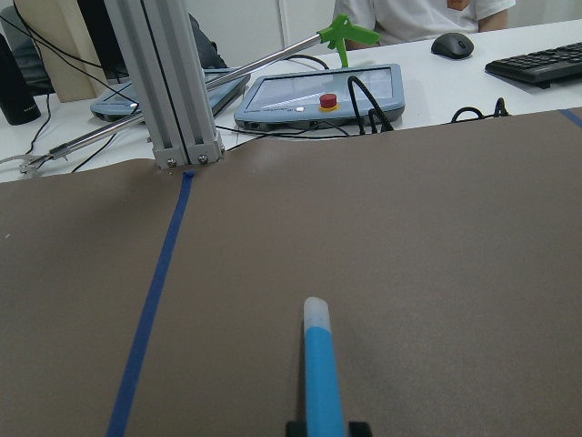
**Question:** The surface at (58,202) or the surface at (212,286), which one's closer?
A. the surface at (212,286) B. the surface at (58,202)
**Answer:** A

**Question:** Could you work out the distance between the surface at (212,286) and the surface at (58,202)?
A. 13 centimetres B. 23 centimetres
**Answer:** B

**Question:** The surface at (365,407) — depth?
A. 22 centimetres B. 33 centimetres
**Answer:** A

